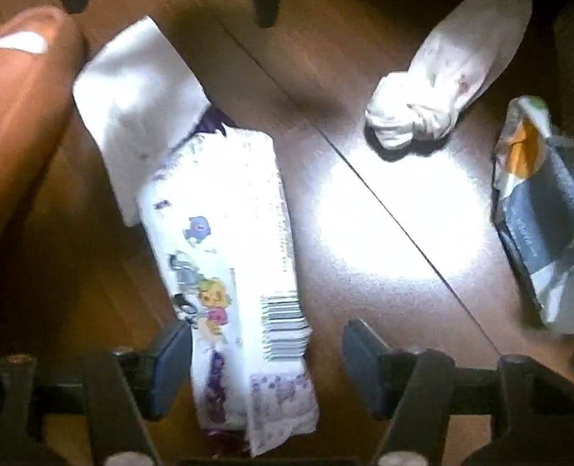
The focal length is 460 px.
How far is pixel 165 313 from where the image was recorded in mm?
271

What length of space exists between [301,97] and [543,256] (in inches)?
6.63

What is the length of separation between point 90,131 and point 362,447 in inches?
10.13

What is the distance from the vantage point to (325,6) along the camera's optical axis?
0.927ft

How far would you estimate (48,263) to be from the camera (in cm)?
29.3

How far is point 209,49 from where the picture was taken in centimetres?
29.3

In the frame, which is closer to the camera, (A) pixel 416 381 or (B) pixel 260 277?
(A) pixel 416 381

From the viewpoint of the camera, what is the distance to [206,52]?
293 millimetres

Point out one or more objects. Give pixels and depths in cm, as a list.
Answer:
- printed snack wrapper [238, 260]: 21.5 cm

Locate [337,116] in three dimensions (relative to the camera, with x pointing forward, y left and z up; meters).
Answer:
(0.271, -0.030, 0.070)

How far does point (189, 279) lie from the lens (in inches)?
8.67

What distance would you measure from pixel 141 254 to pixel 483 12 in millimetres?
265

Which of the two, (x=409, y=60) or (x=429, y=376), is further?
(x=409, y=60)

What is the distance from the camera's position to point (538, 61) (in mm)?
249

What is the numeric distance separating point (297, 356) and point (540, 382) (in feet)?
0.484

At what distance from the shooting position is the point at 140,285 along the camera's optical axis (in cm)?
27.7

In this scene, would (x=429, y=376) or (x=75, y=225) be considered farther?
(x=75, y=225)

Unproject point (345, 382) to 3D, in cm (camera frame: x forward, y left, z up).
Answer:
(24.9, -3.3, -8.3)
